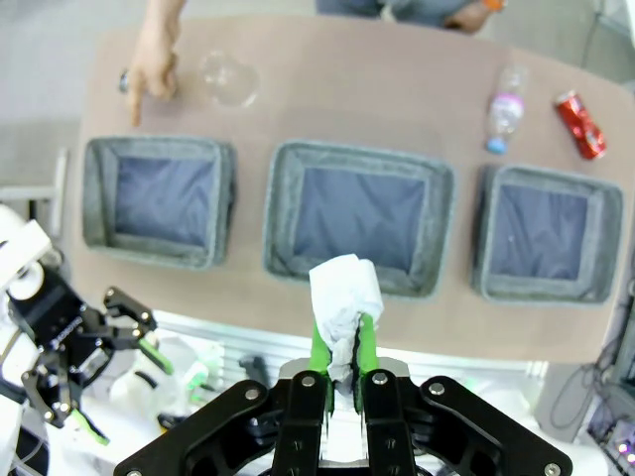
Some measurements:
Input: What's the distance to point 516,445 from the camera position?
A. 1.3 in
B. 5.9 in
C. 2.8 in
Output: C
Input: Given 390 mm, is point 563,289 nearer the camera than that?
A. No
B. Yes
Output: A
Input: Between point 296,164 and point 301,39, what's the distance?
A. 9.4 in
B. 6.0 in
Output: A
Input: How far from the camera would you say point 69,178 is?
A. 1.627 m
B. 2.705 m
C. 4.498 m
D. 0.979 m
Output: A
